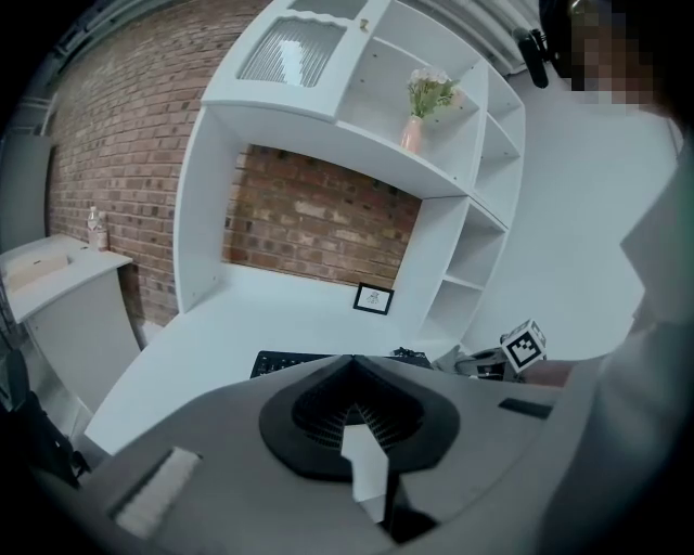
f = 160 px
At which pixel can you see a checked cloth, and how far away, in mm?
No checked cloth in view, so I can't say.

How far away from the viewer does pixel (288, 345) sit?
Roughly 376 mm.

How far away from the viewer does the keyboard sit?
It's 308 mm away.

